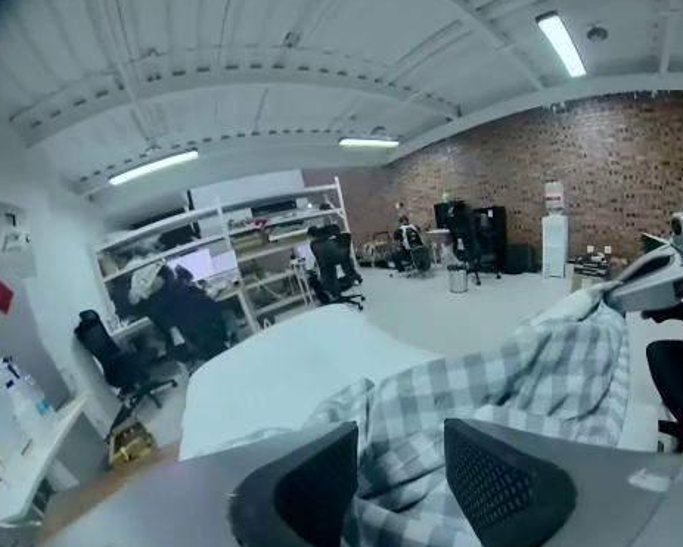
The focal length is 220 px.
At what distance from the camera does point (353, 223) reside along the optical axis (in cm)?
668.5

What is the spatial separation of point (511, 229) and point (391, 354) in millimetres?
3682

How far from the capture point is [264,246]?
339.4 centimetres

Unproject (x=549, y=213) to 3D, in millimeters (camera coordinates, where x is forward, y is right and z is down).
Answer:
(2101, 2615, -914)

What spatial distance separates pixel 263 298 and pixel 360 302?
156.5 cm

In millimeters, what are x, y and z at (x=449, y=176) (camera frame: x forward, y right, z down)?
(3606, 1852, -1828)

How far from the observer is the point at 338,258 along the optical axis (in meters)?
2.759

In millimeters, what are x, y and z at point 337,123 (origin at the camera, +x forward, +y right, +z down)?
(3463, -160, -2495)

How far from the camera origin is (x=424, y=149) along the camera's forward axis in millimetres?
3917

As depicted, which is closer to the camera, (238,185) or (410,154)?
(410,154)

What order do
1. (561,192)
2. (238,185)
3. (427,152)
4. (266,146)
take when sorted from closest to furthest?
(561,192), (266,146), (427,152), (238,185)

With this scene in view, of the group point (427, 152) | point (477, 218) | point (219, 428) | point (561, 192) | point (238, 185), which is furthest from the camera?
point (238, 185)

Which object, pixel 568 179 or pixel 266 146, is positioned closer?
pixel 568 179

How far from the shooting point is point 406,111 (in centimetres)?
320.1

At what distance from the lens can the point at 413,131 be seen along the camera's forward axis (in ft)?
12.963

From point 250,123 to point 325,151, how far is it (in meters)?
1.630

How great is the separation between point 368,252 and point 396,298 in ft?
8.876

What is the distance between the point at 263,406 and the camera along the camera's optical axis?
270mm

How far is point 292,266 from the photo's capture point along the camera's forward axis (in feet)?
11.565

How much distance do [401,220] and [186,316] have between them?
3.165m

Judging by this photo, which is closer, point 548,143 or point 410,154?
point 548,143

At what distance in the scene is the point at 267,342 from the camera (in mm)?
436

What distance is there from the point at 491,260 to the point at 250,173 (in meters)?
4.178
